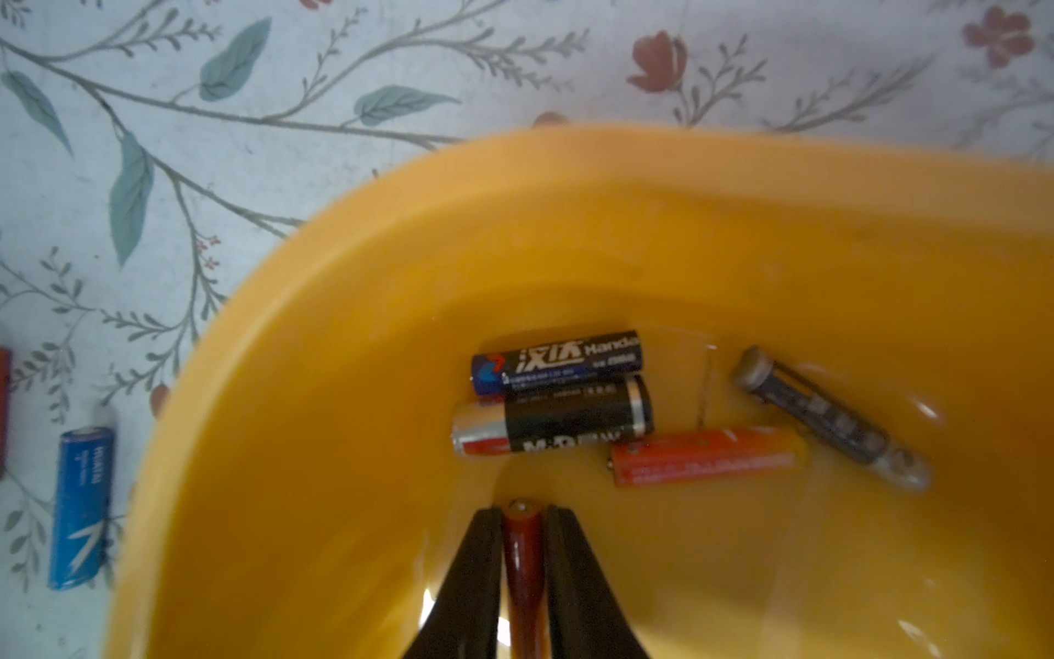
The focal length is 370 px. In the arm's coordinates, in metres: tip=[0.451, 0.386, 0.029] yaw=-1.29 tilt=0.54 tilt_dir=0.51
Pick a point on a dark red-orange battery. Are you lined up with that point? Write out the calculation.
Dark red-orange battery: at (523, 570)
Where the gripper would land: (524, 533)
Offset right in the image ≈ 0.002 m
Offset up in the image ≈ 0.000 m
Image right, in the arm's axes = (cos(yaw), sin(yaw)) = (cos(-1.29), sin(-1.29)) = (0.277, -0.961)
Image up, in the arm's axes = (-sin(yaw), cos(yaw)) = (0.961, 0.277)
Move = offset right · image right + offset up · image up = 0.002 · (0.277, -0.961) + 0.000 · (0.961, 0.277) = (0.001, -0.002) m
New position = tip + move = (0.451, 0.386) + (0.001, -0.002) = (0.452, 0.384) m
Distance to move = √(0.001² + (-0.002)²) = 0.002 m
Lined up (within 0.02 m)? 0.002 < 0.02, so yes
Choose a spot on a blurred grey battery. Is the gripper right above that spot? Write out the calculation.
Blurred grey battery: at (832, 422)
Where the gripper would land: (524, 533)
Offset right in the image ≈ 0.074 m
Offset up in the image ≈ 0.029 m
Image right, in the arm's axes = (cos(yaw), sin(yaw)) = (cos(-1.29), sin(-1.29)) = (0.277, -0.961)
Image up, in the arm's axes = (-sin(yaw), cos(yaw)) = (0.961, 0.277)
Move = offset right · image right + offset up · image up = 0.074 · (0.277, -0.961) + 0.029 · (0.961, 0.277) = (0.048, -0.063) m
New position = tip + move = (0.451, 0.386) + (0.048, -0.063) = (0.499, 0.323) m
Distance to move = √(0.048² + (-0.063)²) = 0.079 m
Lined up (within 0.02 m)? 0.079 ≥ 0.02, so no
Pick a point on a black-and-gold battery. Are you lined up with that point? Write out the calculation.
Black-and-gold battery: at (553, 413)
Where the gripper would land: (524, 533)
Offset right in the image ≈ 0.009 m
Offset up in the image ≈ 0.030 m
Image right, in the arm's axes = (cos(yaw), sin(yaw)) = (cos(-1.29), sin(-1.29)) = (0.277, -0.961)
Image up, in the arm's axes = (-sin(yaw), cos(yaw)) = (0.961, 0.277)
Move = offset right · image right + offset up · image up = 0.009 · (0.277, -0.961) + 0.030 · (0.961, 0.277) = (0.031, 0.000) m
New position = tip + move = (0.451, 0.386) + (0.031, 0.000) = (0.482, 0.386) m
Distance to move = √(0.031² + 0.000²) = 0.031 m
Lined up (within 0.02 m)? 0.031 ≥ 0.02, so no
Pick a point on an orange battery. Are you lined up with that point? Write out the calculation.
Orange battery: at (707, 456)
Where the gripper would land: (524, 533)
Offset right in the image ≈ 0.044 m
Offset up in the image ≈ 0.020 m
Image right, in the arm's axes = (cos(yaw), sin(yaw)) = (cos(-1.29), sin(-1.29)) = (0.277, -0.961)
Image up, in the arm's axes = (-sin(yaw), cos(yaw)) = (0.961, 0.277)
Move = offset right · image right + offset up · image up = 0.044 · (0.277, -0.961) + 0.020 · (0.961, 0.277) = (0.031, -0.037) m
New position = tip + move = (0.451, 0.386) + (0.031, -0.037) = (0.482, 0.349) m
Distance to move = √(0.031² + (-0.037)²) = 0.048 m
Lined up (within 0.02 m)? 0.048 ≥ 0.02, so no
